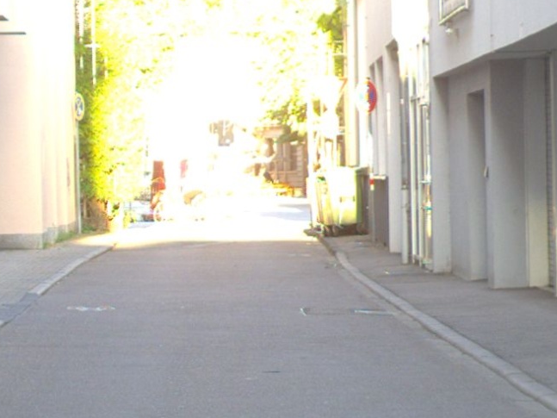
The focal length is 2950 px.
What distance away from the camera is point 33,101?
52.6m

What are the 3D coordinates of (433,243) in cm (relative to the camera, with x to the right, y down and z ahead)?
(228, 51, 4330)

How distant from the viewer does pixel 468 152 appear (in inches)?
1545

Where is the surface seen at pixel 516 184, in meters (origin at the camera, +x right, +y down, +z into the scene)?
(2.74, -0.27, 33.96)

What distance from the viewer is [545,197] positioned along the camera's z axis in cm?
3372

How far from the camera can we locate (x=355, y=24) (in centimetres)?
6822

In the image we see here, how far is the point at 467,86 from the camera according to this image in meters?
39.3

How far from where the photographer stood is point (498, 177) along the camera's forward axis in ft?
120

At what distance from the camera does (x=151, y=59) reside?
68324mm

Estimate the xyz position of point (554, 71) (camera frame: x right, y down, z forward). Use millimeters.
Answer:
(3153, -1550, 33601)

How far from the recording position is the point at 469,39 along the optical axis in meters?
37.6

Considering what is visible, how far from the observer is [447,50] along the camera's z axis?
41549 millimetres
